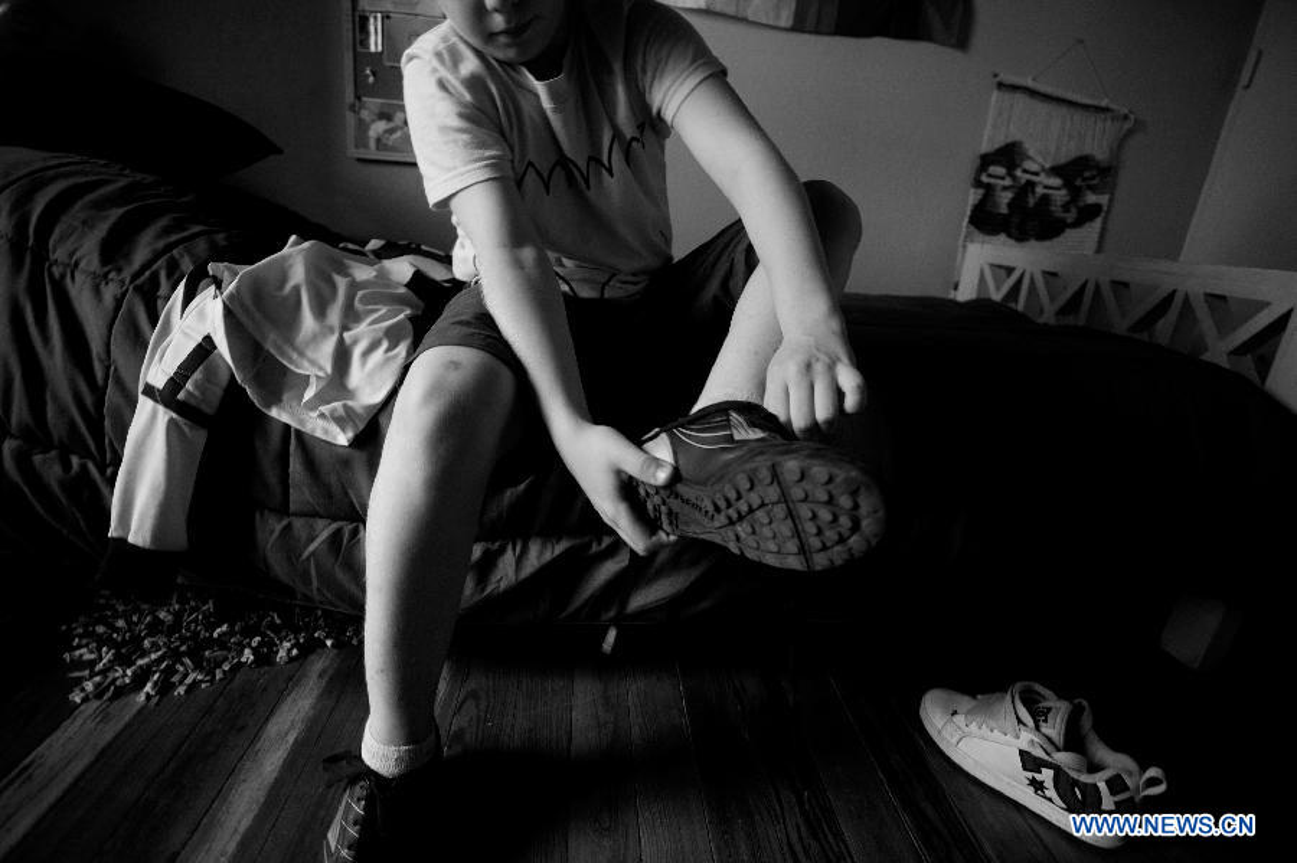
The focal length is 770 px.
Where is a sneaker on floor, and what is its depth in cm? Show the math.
Location: (1038, 752)
Edge pixels: (923, 700), (1159, 793)
Span in the image = sqrt((1159 - 923)**2 + (793 - 700)**2) = 254 px
True span ~ 22.2 cm
Distance = focal length * true span / span in the image = 770 * 22.2 / 254 = 67.3 cm
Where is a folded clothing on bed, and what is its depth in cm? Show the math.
Location: (275, 355)
Edge pixels: (114, 484), (422, 257)
Span in the image = sqrt((422 - 114)**2 + (484 - 257)**2) = 383 px
True span ~ 33.1 cm
Distance = focal length * true span / span in the image = 770 * 33.1 / 383 = 66.5 cm
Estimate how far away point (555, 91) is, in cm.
68.8
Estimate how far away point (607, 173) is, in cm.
73.1
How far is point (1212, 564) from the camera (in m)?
0.81
